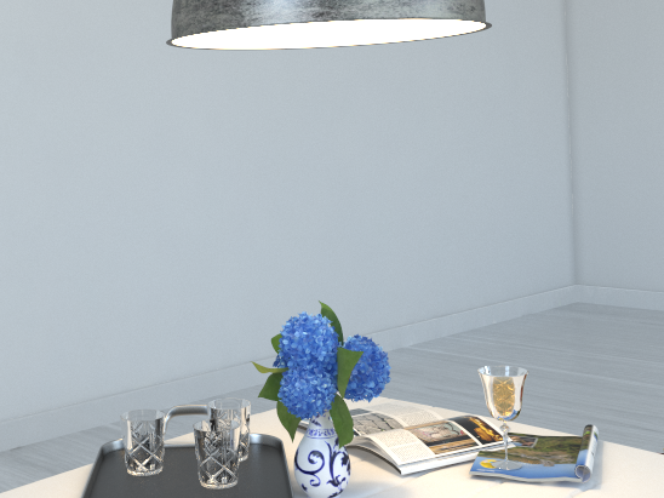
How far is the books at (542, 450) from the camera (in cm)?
221.9
